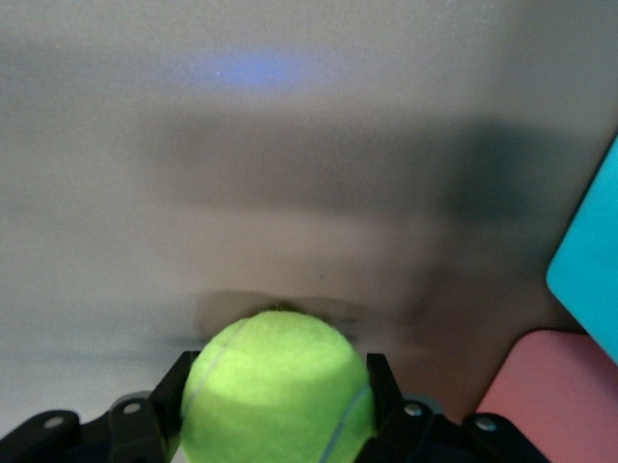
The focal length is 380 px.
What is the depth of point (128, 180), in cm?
11.7
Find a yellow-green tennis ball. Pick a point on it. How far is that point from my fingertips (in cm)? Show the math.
Where the fingertips would meet: at (286, 368), depth ≈ 16.4 cm
Yellow-green tennis ball: at (277, 391), depth ≈ 11.5 cm
Ahead = object depth - fingertip depth = 11.5 - 16.4 = -4.9 cm
Right of the fingertips ≈ 0.0 cm
Down from the fingertips ≈ -1.1 cm
Distance = sqrt(ahead^2 + right^2 + down^2) = sqrt((-4.9)^2 + 0.0^2 + (-1.1)^2) = 5.0 cm
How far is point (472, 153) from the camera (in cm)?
12.4
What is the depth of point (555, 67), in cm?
11.4
